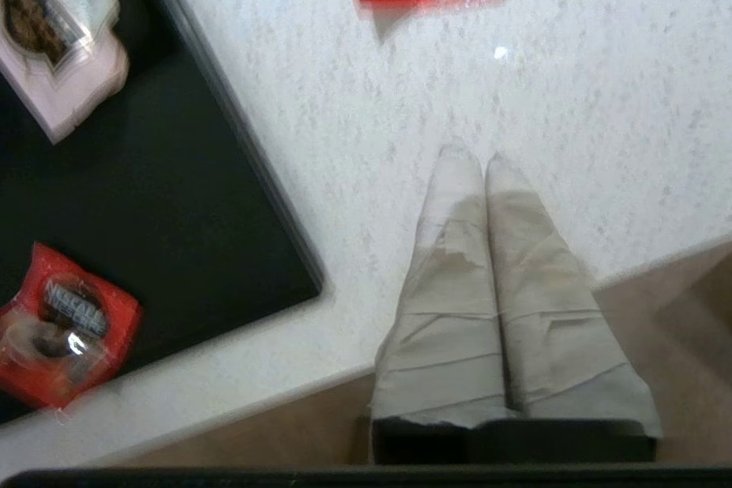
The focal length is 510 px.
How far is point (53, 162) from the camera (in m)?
0.265
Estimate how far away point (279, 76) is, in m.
0.237
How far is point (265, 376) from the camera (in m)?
0.279
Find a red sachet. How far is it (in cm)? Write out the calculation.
Location: (45, 348)
Opposite edges: (4, 306), (115, 370)
Apparent span = sqrt((115 - 4)**2 + (370 - 306)**2) = 128 px
Real span ~ 6.7 cm
Distance from the camera = focal length * real span / apparent span = 510 * 6.7 / 128 = 26.7 cm
